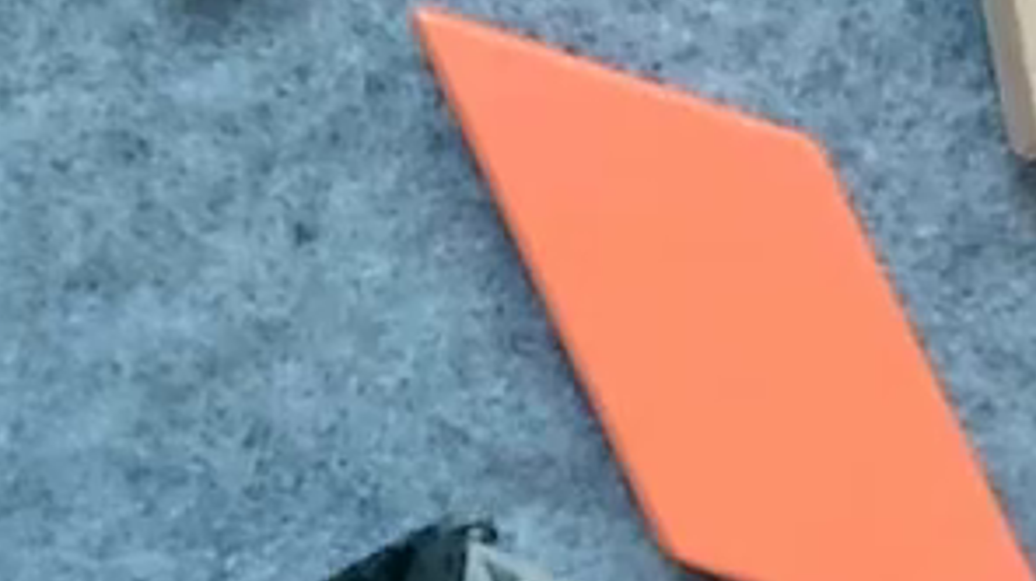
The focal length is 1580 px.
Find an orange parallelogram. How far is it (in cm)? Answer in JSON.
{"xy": [698, 250], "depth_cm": 12.3}
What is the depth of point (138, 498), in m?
0.13
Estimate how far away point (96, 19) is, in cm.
13.5
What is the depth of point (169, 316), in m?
0.13
